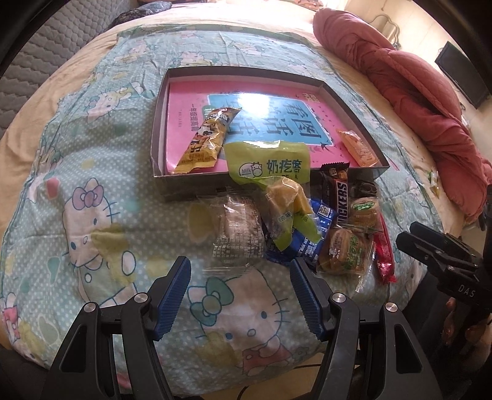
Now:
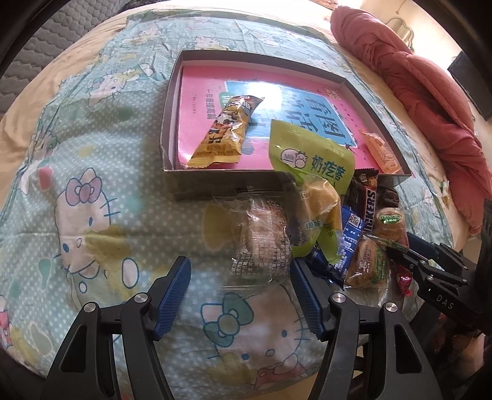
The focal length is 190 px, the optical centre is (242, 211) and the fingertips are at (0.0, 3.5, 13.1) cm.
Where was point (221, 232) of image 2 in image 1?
[203, 225]
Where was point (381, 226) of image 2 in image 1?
[354, 214]
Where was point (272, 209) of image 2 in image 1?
[246, 203]
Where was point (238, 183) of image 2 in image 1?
[217, 184]
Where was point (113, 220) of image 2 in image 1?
[114, 219]
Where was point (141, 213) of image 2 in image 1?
[137, 212]
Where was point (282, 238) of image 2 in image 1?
[254, 225]
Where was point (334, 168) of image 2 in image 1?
[290, 164]
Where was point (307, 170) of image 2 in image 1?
[265, 174]
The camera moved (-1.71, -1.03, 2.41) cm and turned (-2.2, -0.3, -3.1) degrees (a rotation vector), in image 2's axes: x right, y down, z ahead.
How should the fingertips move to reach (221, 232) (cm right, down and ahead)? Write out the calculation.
In image 1: (203, 225)
Lens distortion: small
Corrected for the turn = (203, 225) rotated by (2.2, 0.3, 3.1) degrees = (204, 216)
Shift in x = 204 − 221 = -17 px
Pixels from centre = 204 − 242 = -38 px
Depth = (focal length × move right − pixels from centre × move ahead) ÷ shift = (190 × (-1.71) − (-38) × 2.41) ÷ (-17) = (-324.9 − (-91.58)) ÷ (-17) = -233.32 ÷ (-17) = 13.7 cm
Right of the camera = (x − centre x) × depth ÷ focal length = (221 − 242) × 13.7 ÷ 190 = -1.5 cm
Down from the camera = (y − centre y) × depth ÷ focal length = (232 − 211) × 13.7 ÷ 190 = 1.5 cm
Offset = (right, down, depth) − fingertips = (-1.5, 1.5, 13.7) − (0.0, 3.5, 13.1) = (-1.5, -2.0, 0.6) cm
Between the fingers? maybe
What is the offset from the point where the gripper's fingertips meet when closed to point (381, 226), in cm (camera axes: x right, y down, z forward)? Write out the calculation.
In image 1: (354, 214)
Lens distortion: too large to triangulate
Estimated depth ≈ 14.7 cm
Right of the camera ≈ 13.4 cm
Down from the camera ≈ 1.5 cm
Offset = (right, down, depth) − fingertips = (13.4, 1.5, 14.7) − (0.0, 3.5, 13.1) = (13.4, -2.0, 1.6) cm
Between the fingers? no
